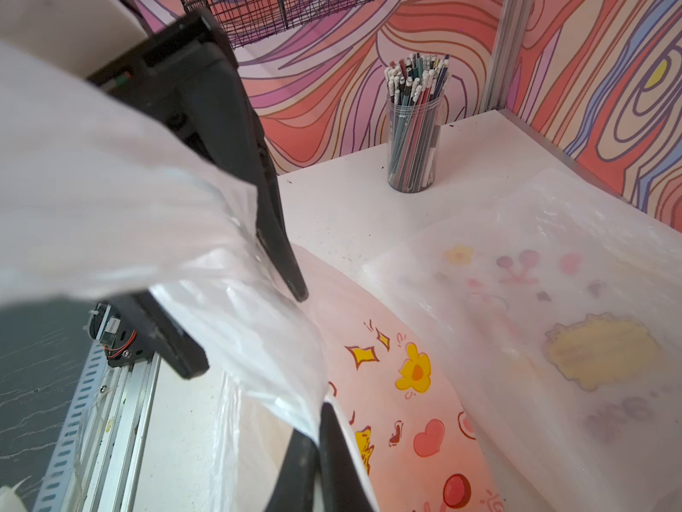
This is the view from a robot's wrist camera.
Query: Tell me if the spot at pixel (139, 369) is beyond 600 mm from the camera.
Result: no
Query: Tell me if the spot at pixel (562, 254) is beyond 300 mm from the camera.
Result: yes
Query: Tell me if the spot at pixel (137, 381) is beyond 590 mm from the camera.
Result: no
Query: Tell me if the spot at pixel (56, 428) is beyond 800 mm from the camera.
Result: no
